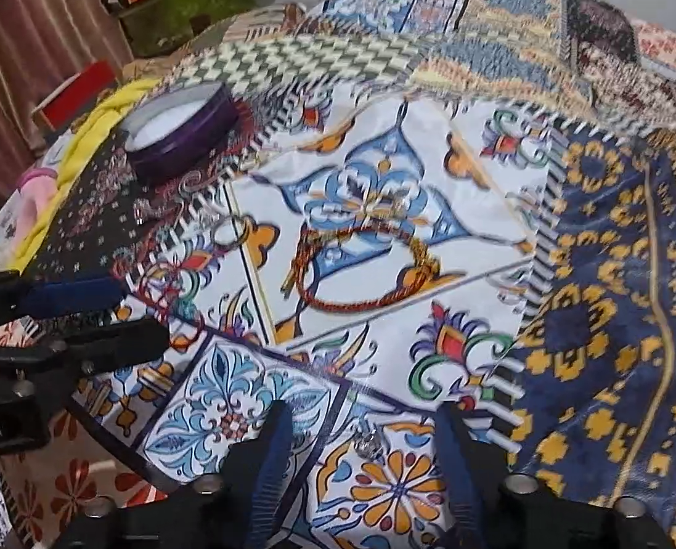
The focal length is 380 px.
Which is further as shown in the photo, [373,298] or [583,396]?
[373,298]

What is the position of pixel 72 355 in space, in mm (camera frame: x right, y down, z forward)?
(-91, 24, 104)

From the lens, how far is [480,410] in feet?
0.41

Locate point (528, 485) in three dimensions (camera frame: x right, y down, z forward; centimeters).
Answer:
(4.2, 4.6, 6.7)

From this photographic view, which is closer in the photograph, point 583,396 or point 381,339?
point 583,396

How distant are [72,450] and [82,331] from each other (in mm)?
72

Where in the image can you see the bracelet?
(365, 263)

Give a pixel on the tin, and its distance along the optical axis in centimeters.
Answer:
(183, 138), 24.5 centimeters

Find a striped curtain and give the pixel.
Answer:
(0, 34)

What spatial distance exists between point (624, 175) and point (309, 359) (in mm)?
211

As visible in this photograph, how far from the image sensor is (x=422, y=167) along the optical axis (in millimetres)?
217

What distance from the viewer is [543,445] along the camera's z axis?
3.37 inches

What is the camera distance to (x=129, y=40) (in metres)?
1.35

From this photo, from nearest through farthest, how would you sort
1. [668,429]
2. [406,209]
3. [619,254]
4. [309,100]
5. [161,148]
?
[668,429] < [619,254] < [406,209] < [161,148] < [309,100]

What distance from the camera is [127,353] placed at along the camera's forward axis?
0.421ft

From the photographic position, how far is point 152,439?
0.437ft

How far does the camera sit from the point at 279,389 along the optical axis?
15.0 cm

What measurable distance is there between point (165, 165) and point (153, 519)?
24.0 centimetres

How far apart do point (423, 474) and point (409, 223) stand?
12.8cm

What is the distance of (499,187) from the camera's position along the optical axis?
20.3cm
